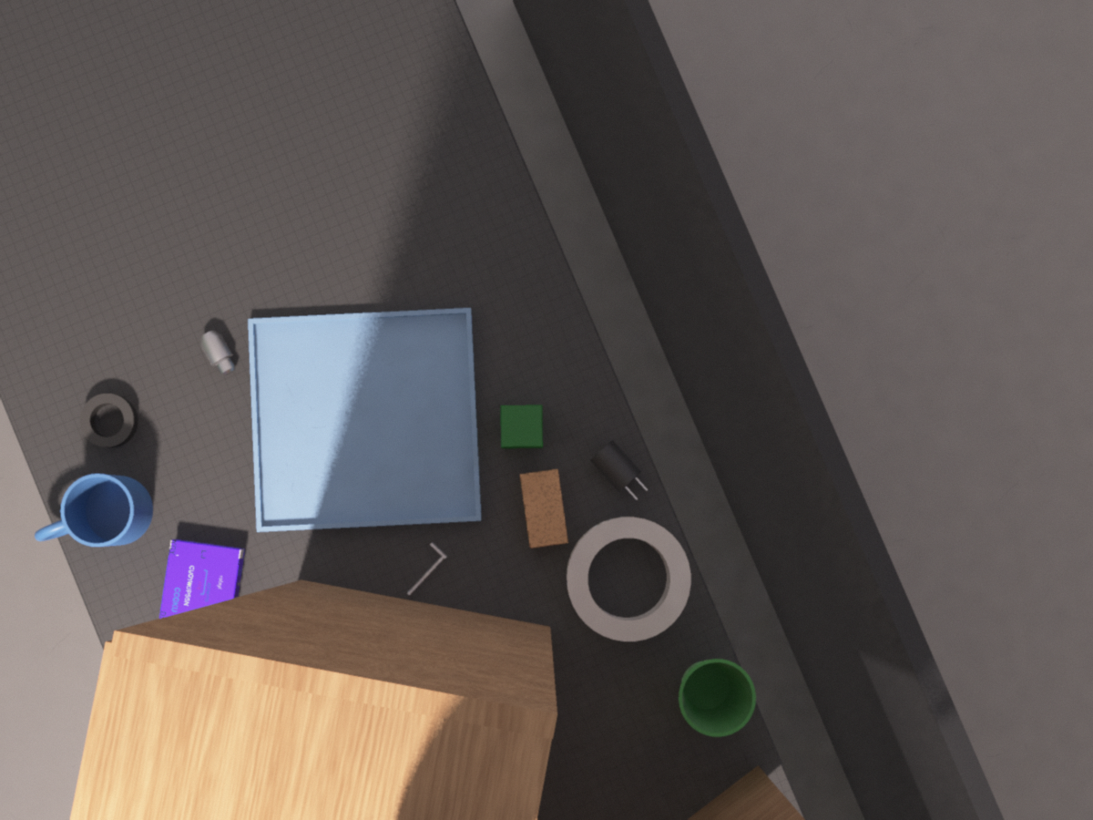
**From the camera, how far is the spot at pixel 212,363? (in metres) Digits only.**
1.71

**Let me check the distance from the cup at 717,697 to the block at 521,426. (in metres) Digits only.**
0.31

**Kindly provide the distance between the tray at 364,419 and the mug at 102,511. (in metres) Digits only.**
0.26

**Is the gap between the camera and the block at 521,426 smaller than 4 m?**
yep

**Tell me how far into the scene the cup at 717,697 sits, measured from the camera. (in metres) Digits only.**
1.71

